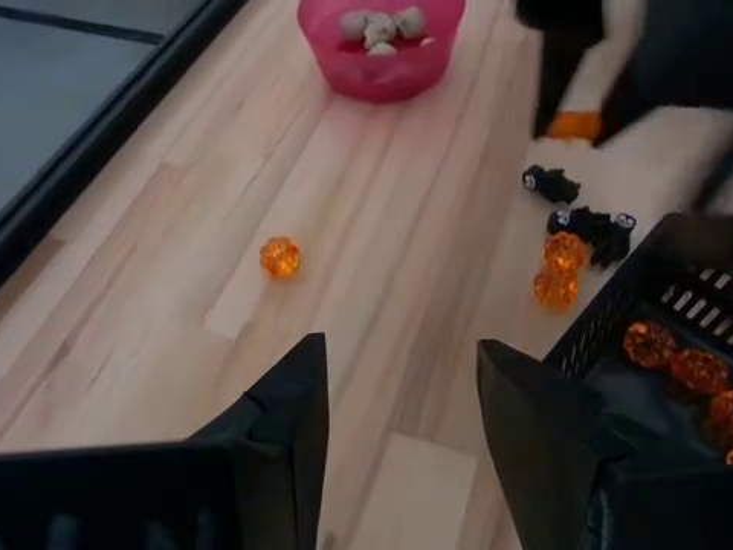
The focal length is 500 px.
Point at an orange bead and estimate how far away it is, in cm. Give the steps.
Pixel: (281, 251)
Edges: (266, 243), (294, 271)
Span in pixels = sqrt((294 - 266)^2 + (271 - 243)^2) = 40 px
True span ≈ 2.3 cm
Distance from the camera = focal length * true span / span in pixels = 500 * 2.3 / 40 = 28.8 cm
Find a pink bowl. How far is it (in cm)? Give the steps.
Pixel: (379, 78)
Edges: (313, 51), (451, 51)
Span in pixels = 451 - 313 = 138 px
True span ≈ 9.6 cm
Distance from the camera = focal length * true span / span in pixels = 500 * 9.6 / 138 = 34.8 cm
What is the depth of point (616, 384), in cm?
23.7
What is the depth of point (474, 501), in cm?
21.5
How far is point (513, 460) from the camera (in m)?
0.086
